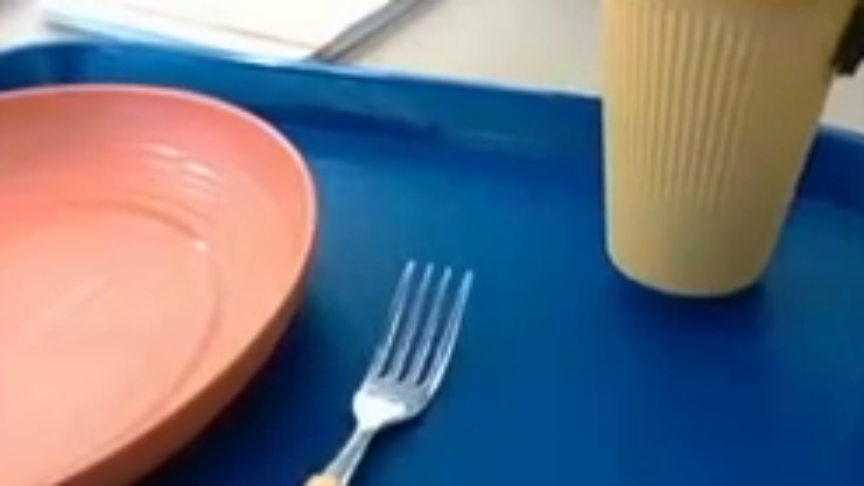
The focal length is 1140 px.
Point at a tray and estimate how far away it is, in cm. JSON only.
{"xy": [676, 435], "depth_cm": 34.7}
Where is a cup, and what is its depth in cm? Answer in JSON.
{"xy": [722, 26], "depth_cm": 31.1}
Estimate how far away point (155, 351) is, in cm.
38.3
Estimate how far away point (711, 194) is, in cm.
35.2
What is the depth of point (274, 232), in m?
0.404
